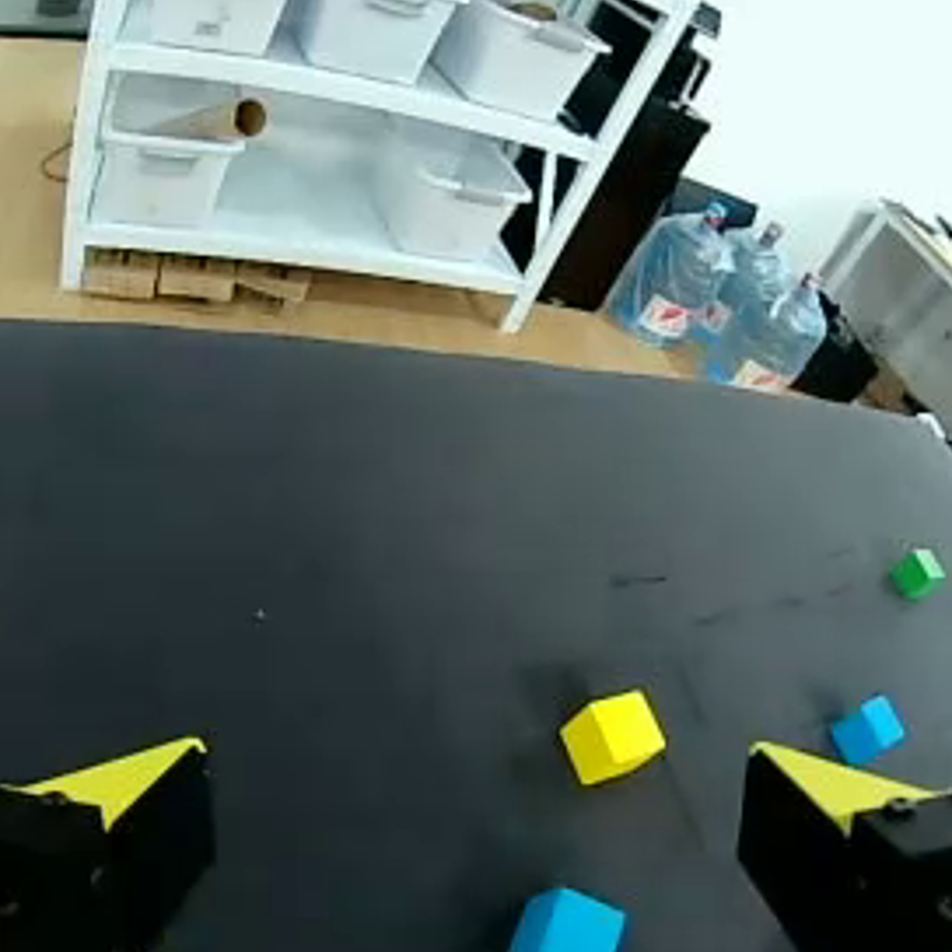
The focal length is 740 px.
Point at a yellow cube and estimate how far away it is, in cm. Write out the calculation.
Pixel: (617, 733)
Endpoints: (568, 755), (655, 717)
Size in the image = √((655 - 568)² + (755 - 717)²) = 95 px
Real size ≈ 4.2 cm
Depth = focal length × real size / size in the image = 740 × 4.2 / 95 = 32.7 cm
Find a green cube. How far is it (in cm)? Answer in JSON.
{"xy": [918, 572], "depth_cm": 51.7}
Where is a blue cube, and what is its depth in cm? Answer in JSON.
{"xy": [568, 932], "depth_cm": 23.1}
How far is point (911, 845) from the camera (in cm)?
6.3
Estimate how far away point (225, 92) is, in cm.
130.8
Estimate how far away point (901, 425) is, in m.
0.78
